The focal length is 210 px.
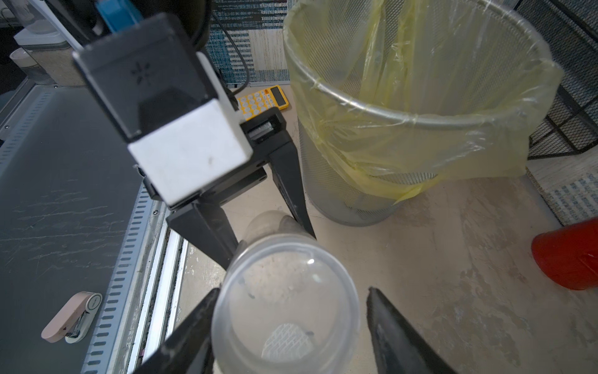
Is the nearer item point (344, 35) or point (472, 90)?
point (472, 90)

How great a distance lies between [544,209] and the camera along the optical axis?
42.5 centimetres

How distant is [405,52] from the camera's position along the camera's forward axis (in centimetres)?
33.1

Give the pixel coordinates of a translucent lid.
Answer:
[284,304]

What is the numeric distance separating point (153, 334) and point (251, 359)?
0.384 meters

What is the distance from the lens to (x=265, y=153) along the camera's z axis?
5.60 inches

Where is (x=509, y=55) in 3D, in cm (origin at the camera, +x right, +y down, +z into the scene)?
(23.5, -13.2, 23.0)

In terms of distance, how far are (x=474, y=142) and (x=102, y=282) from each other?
1.851 feet

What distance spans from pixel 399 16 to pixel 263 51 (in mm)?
423

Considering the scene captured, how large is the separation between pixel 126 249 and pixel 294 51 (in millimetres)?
446

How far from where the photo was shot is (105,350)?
1.082ft

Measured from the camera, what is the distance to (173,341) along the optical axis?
6.6 cm

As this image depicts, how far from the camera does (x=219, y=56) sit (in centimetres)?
63.0

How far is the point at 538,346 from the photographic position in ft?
1.051

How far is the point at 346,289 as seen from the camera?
8.1 centimetres

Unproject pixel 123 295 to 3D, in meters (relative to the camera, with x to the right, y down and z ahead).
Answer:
(-0.300, 0.179, 0.365)

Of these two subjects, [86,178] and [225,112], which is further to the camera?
[86,178]

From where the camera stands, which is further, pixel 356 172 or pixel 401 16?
pixel 401 16
